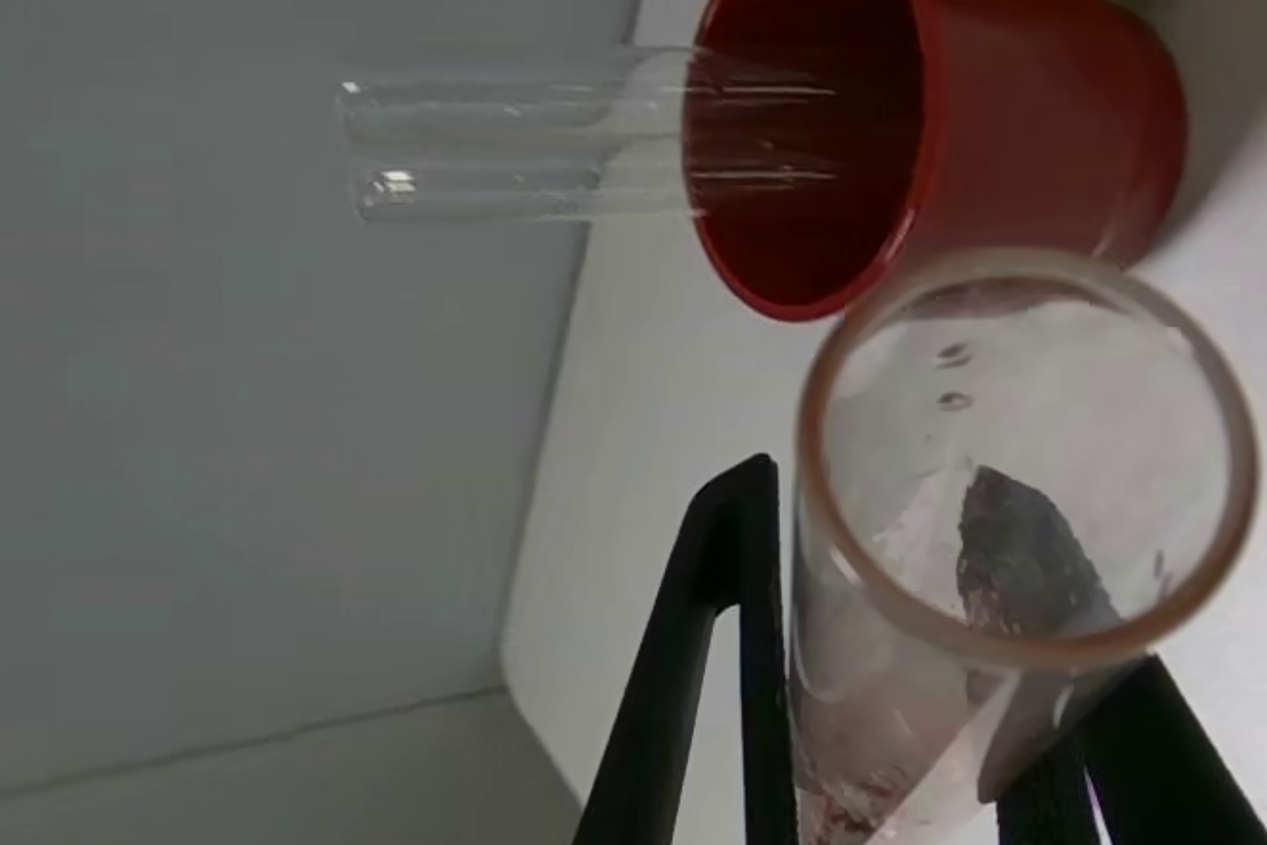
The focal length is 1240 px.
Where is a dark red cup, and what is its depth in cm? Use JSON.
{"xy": [1000, 129], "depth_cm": 23.4}
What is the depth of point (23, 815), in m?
0.514
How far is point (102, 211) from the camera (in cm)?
38.5
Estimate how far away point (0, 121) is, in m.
0.355
